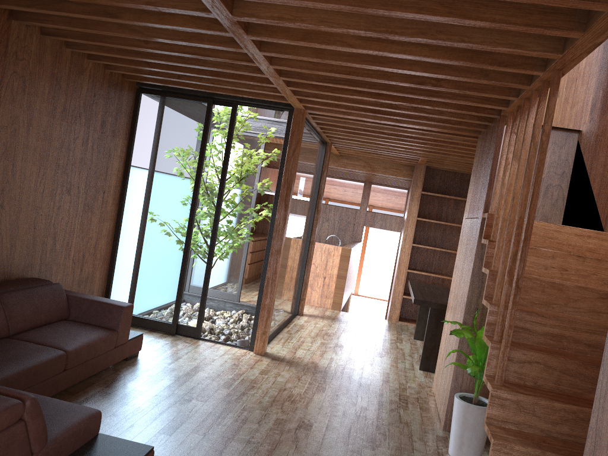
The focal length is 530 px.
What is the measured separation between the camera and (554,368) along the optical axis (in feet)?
8.93

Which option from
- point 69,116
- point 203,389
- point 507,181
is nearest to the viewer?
point 507,181

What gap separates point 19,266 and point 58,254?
17.4 inches

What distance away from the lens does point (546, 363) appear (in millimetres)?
2727

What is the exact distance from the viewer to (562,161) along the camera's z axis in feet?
15.0

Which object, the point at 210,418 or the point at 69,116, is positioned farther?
the point at 69,116

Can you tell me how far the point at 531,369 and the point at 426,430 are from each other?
1270mm

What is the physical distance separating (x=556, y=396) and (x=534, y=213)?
3.00ft

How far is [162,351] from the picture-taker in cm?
450

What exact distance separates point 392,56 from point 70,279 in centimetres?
332

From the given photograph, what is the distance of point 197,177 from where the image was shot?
195 inches

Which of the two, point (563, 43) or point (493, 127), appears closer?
point (563, 43)

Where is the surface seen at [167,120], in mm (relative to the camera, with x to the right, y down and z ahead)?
(-1381, -1056, 5016)

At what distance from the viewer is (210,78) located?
4360 mm

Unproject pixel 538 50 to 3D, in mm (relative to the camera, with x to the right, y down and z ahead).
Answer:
(1024, -818, 2389)

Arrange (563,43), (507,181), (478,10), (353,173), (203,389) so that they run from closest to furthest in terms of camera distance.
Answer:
1. (478,10)
2. (563,43)
3. (507,181)
4. (203,389)
5. (353,173)

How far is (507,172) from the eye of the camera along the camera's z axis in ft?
11.2

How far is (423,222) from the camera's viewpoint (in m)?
7.88

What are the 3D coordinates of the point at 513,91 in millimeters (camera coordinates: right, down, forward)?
(1225, -852, 3205)

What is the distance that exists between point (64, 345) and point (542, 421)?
279 cm

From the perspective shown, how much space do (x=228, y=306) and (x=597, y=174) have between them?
187 inches

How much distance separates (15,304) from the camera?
11.2 feet

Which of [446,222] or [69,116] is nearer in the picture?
[69,116]
